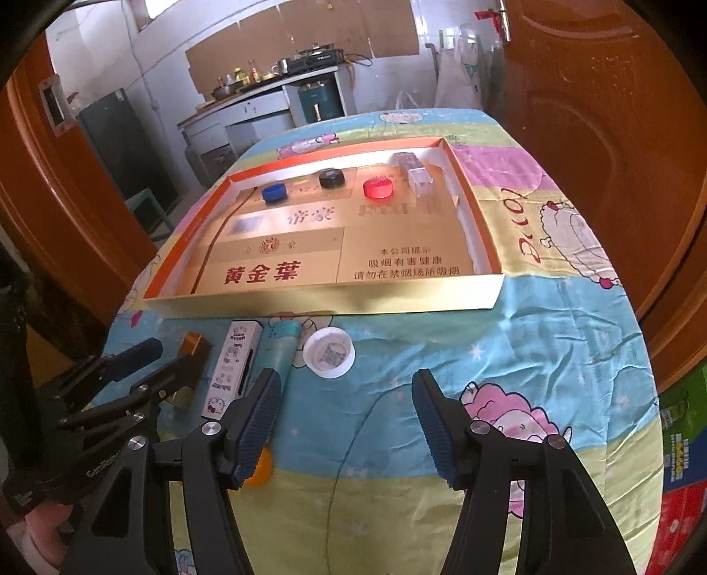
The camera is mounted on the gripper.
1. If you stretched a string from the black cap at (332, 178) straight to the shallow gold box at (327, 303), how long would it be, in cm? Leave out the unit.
18.3
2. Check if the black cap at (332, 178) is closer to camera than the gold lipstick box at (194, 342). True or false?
false
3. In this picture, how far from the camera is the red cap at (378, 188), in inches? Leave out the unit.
9.8
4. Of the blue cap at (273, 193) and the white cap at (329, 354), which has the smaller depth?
white cap
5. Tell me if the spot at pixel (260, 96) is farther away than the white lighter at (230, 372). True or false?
true
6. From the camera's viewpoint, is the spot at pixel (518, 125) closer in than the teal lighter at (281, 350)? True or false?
false
